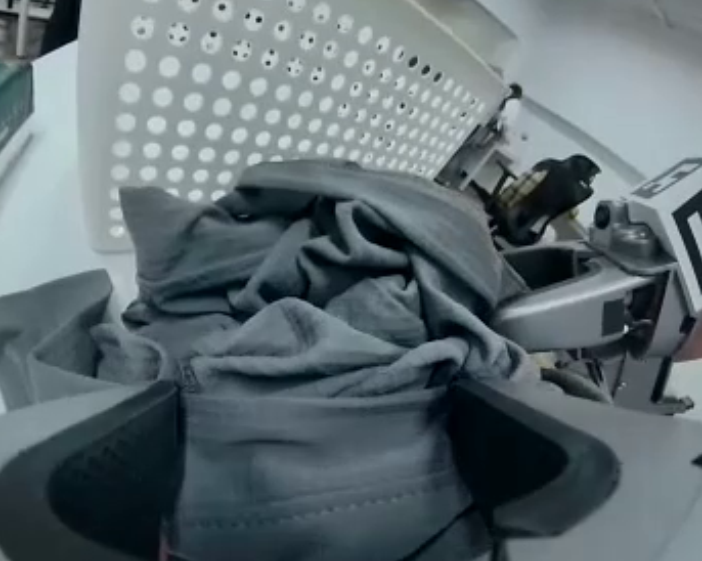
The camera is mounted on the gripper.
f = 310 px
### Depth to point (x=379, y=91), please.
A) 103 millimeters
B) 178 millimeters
B

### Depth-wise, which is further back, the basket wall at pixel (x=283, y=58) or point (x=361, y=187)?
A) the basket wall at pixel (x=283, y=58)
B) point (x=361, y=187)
A

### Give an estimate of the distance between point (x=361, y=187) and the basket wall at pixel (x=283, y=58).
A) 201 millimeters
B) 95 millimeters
B

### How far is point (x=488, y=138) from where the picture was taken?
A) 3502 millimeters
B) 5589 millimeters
A

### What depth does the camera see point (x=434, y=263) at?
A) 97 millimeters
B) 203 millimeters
A

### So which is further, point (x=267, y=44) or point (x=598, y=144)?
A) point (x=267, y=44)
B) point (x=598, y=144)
B

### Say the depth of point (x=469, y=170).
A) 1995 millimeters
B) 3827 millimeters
B

